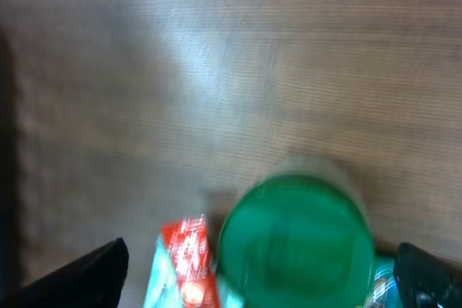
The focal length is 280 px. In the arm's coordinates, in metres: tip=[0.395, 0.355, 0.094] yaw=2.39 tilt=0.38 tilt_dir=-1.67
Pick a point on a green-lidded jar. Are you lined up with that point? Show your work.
Green-lidded jar: pixel (296, 247)
Going straight down, the gripper lands at: (273, 230)
Offset right in the image: about 0.010 m
Offset up in the image: about -0.006 m
Image right, in the arm's axes = (cos(yaw), sin(yaw)) = (cos(2.39), sin(2.39)) = (-0.731, 0.683)
Image up, in the arm's axes = (-sin(yaw), cos(yaw)) = (-0.683, -0.731)
Move = offset right * image right + offset up * image up = 0.010 * (-0.731, 0.683) + (-0.006) * (-0.683, -0.731) = (-0.003, 0.011) m
New position = tip + move = (0.395, 0.355) + (-0.003, 0.011) = (0.392, 0.366) m
Length of the move = sqrt((-0.003)^2 + 0.011^2) = 0.011 m
Lined up (within 0.02 m)? 0.011 < 0.02, so yes
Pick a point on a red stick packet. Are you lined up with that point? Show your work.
Red stick packet: pixel (184, 233)
Going straight down, the gripper lands at: (273, 230)
Offset right in the image: about -0.073 m
Offset up in the image: about -0.034 m
Image right, in the arm's axes = (cos(yaw), sin(yaw)) = (cos(2.39), sin(2.39)) = (-0.731, 0.683)
Image up, in the arm's axes = (-sin(yaw), cos(yaw)) = (-0.683, -0.731)
Move = offset right * image right + offset up * image up = -0.073 * (-0.731, 0.683) + (-0.034) * (-0.683, -0.731) = (0.077, -0.025) m
New position = tip + move = (0.395, 0.355) + (0.077, -0.025) = (0.472, 0.330) m
Length of the move = sqrt(0.077^2 + (-0.025)^2) = 0.081 m
Lined up (within 0.02 m)? 0.081 >= 0.02, so no
